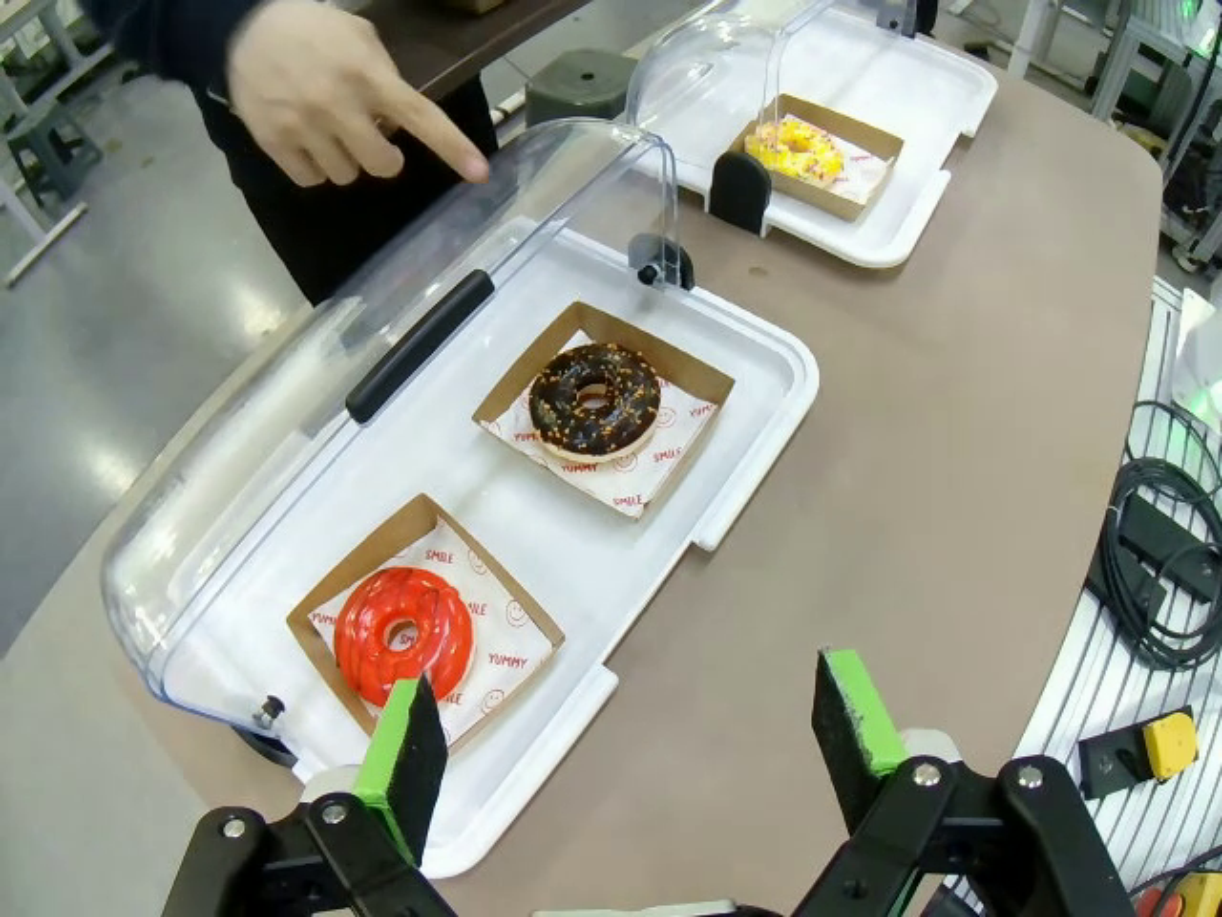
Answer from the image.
For a 18 cm opening, is the chocolate donut at <613, 377> narrow enough? (yes/no)
yes
Where along the depth axis is the cardboard box at <871, 138>, counting from the camera?
61.6 cm from the camera.
